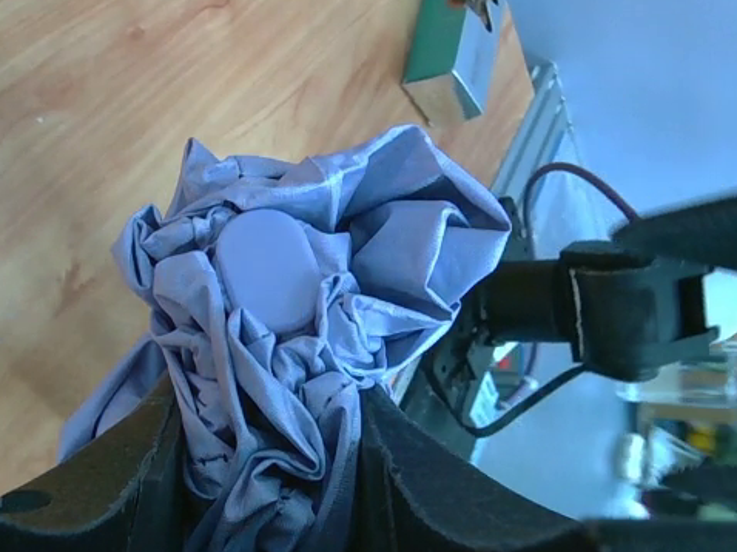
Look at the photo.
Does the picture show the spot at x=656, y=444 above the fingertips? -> No.
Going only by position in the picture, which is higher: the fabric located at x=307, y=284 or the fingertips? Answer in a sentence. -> In the picture, the fabric located at x=307, y=284 appears higher than the fingertips.
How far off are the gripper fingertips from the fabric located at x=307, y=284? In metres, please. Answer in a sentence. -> The gap between the jaw tips and the fabric located at x=307, y=284 is about 0.04m.
